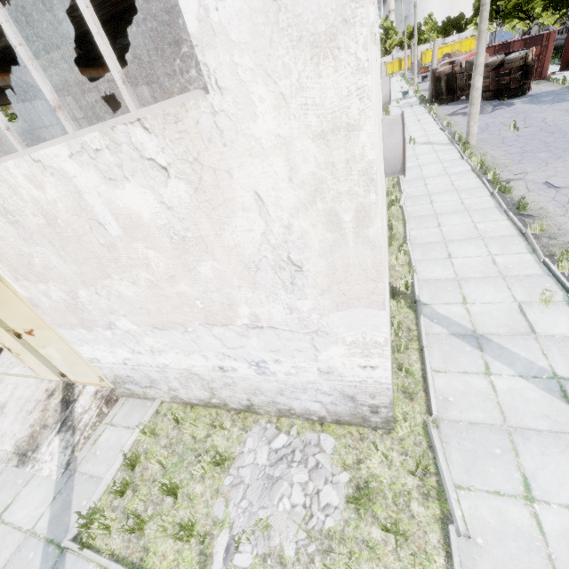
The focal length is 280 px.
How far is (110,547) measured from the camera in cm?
467

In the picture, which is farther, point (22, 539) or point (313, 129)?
point (22, 539)

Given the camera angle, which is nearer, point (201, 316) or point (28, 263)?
point (201, 316)

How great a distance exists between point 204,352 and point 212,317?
99 centimetres

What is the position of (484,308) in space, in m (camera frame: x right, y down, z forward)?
(4.60, 0.56, 6.55)

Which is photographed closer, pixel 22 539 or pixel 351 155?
pixel 351 155

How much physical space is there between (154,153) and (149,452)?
5.80 meters

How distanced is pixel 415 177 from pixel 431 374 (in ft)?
36.9

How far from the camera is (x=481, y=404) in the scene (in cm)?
497

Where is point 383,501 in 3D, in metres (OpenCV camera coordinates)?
(1.48, 3.24, 4.24)

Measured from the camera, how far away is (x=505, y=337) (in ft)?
19.2

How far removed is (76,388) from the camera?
24.2 feet

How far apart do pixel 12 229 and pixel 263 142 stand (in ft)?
13.8

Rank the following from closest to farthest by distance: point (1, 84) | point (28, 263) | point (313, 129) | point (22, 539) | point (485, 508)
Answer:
point (313, 129) → point (485, 508) → point (28, 263) → point (22, 539) → point (1, 84)

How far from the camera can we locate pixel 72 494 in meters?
5.54

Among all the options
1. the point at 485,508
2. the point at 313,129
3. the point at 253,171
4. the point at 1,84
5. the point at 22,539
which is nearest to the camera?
the point at 313,129

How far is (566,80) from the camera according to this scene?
2023 centimetres

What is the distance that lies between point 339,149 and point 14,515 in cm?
857

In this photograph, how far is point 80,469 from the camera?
5.93m

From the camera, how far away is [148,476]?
544cm

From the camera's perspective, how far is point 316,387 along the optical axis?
15.5ft

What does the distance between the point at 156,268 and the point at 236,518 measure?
413 centimetres

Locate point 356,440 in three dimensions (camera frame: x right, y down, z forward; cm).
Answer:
(128, 275, 501)
